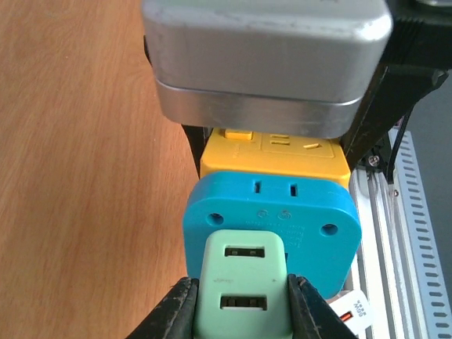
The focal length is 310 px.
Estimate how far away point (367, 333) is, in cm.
31.7
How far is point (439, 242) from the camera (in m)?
0.389
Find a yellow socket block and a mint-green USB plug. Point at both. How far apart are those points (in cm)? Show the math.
Yellow socket block: at (232, 150), depth ≈ 12.7 cm
Mint-green USB plug: at (242, 329), depth ≈ 7.7 cm
Offset in the image plane ≈ 5.1 cm
Depth offset = 12.7 − 7.7 = 5.0 cm
Straight-line distance = √(offset in the image plane² + depth offset²) = √(5.1² + 5.0²) = 7.1 cm
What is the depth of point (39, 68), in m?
0.316
